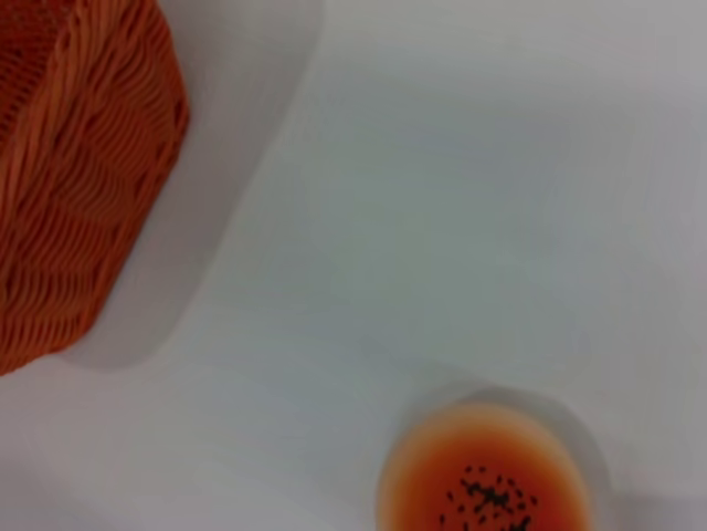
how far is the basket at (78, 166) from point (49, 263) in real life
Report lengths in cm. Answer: Approx. 3.6 cm.
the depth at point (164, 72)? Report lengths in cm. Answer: Approx. 25.7 cm.
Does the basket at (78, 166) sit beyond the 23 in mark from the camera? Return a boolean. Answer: False
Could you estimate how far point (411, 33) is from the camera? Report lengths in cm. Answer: Approx. 29.6 cm.
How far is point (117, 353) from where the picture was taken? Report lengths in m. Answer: Approx. 0.299 m.
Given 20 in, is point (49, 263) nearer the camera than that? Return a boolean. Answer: True
